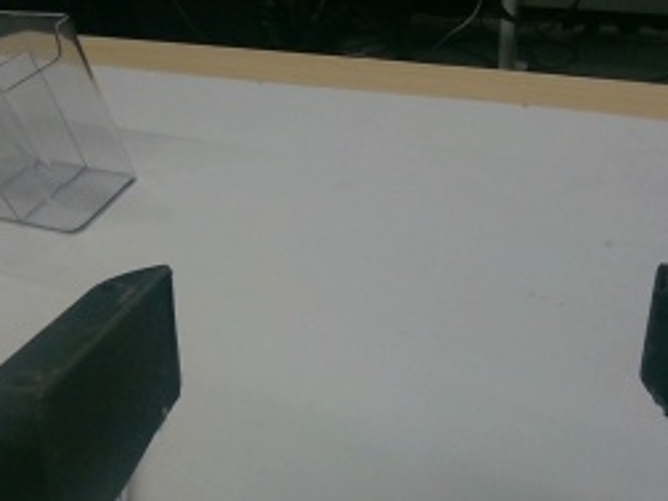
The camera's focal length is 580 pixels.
Which is farther out, point (414, 117) or point (552, 19)?
Point (552, 19), by depth.
What depth would a depth sensor at the camera report for point (102, 250)?
Approximately 31.1 cm.
Check whether the distance from the camera to point (247, 343) is below 20 cm. (Y/N)
N
How far back from the lens is point (629, 300)?
23.9 cm or so.
Give the 3D distance separating point (102, 250) and point (552, 19).
About 192.0 cm apart.
How far is point (250, 430) from me, looking through this camera?
I'd estimate 21.8 cm.
